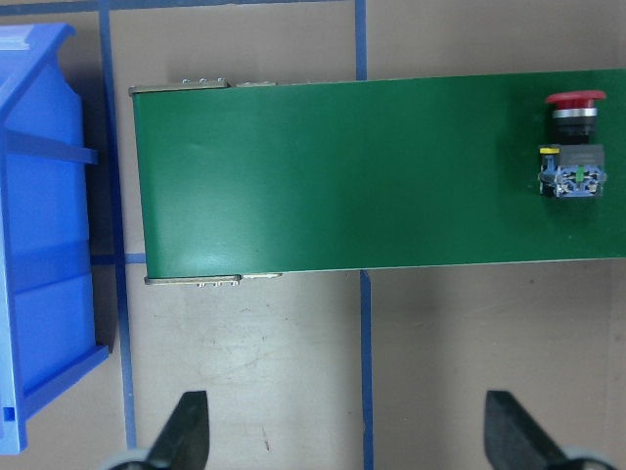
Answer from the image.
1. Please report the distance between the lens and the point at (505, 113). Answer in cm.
About 35.6 centimetres from the camera.
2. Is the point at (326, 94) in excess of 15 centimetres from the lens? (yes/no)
yes
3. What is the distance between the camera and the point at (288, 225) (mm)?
The depth is 365 millimetres.
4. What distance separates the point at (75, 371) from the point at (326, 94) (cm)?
Somewhere around 31.4 centimetres.
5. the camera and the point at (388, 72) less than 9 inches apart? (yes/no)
no
